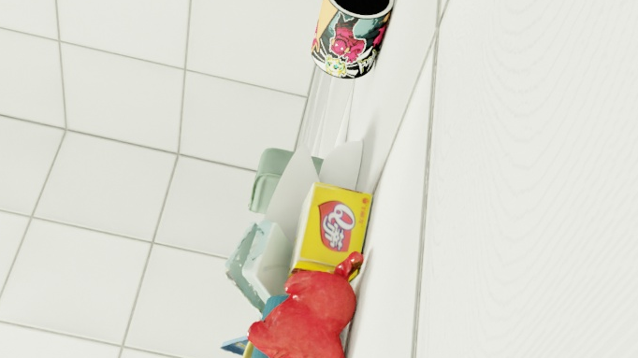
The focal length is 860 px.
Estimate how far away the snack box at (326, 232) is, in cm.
86.1
